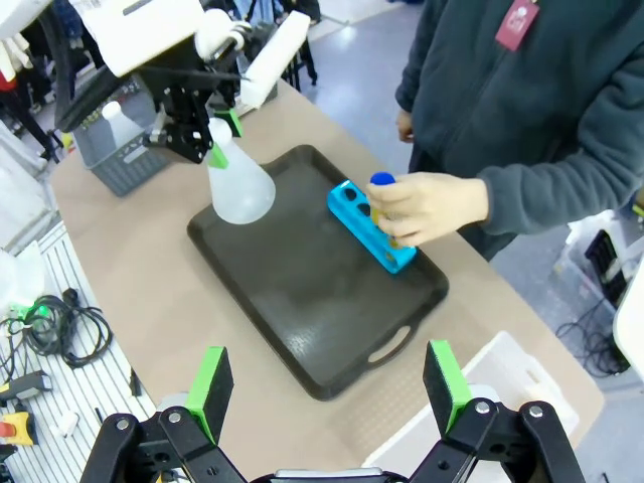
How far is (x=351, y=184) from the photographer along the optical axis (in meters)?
0.605

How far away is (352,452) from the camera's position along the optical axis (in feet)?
1.630

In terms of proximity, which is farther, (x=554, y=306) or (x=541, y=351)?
(x=554, y=306)

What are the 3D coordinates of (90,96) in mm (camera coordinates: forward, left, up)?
(202, 161, 105)

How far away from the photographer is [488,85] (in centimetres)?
49.3

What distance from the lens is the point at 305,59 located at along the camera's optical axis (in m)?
1.748

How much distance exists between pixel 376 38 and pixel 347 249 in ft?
7.072

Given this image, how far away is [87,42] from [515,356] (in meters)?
1.967

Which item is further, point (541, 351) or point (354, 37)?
point (354, 37)

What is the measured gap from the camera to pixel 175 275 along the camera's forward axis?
24.27 inches

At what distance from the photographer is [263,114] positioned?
75.9 centimetres

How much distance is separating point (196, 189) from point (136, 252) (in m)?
0.170

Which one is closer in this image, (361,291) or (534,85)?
(534,85)

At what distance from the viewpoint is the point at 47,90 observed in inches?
78.94

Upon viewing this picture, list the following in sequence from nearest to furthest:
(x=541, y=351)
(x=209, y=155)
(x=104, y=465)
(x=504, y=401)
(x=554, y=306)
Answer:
(x=104, y=465) < (x=209, y=155) < (x=504, y=401) < (x=541, y=351) < (x=554, y=306)

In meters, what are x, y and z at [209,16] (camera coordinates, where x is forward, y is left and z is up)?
(0.209, 0.078, 0.159)

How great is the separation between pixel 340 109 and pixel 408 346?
1.655 m

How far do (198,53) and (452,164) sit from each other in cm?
55.2

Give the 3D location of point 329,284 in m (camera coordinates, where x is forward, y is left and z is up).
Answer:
(0.600, -0.012, -0.060)

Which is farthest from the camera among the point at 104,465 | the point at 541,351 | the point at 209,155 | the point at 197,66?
the point at 541,351

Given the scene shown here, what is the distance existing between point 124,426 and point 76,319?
2.705 feet

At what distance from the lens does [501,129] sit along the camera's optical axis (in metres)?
0.518

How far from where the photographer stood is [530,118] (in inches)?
18.37
